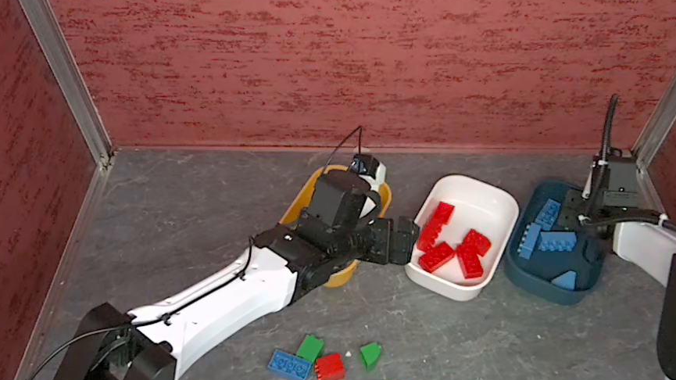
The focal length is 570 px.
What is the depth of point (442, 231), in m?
1.095
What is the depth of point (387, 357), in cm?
94.2
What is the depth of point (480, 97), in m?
1.157
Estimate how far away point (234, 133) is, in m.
1.245
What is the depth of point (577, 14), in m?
1.006
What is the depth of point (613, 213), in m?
0.757
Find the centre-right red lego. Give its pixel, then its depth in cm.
(435, 259), 104.4 cm
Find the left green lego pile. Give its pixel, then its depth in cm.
(309, 346), 92.2 cm
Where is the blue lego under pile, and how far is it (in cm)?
(295, 370), 91.0 cm
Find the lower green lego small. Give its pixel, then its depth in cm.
(370, 355), 91.6 cm
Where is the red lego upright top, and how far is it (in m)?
(475, 245), 1.060 m
